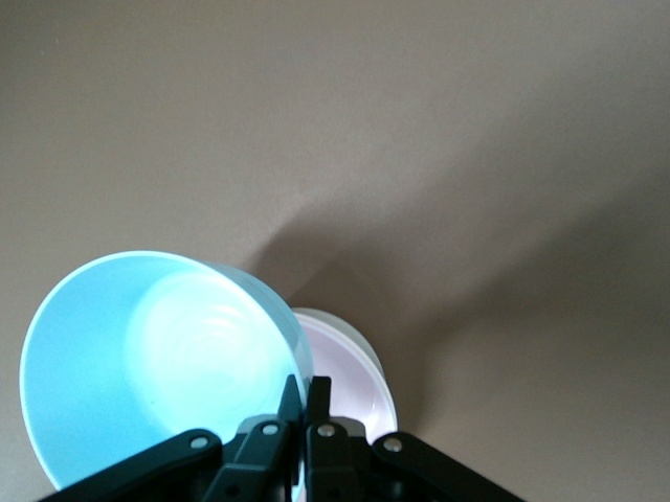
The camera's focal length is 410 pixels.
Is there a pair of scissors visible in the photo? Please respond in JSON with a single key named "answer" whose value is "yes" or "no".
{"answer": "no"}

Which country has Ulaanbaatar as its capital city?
Ulaanbaatar is the capital city of Mongolia.

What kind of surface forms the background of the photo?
A plain, greyish-beige surface

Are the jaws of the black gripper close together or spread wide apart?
The jaws of the black gripper are close together.

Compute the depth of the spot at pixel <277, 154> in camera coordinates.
24.1 cm

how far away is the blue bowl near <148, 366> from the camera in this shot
19.6 cm

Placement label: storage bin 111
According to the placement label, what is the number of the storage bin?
The storage bin number is 111.

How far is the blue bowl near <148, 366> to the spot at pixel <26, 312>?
17.9 cm

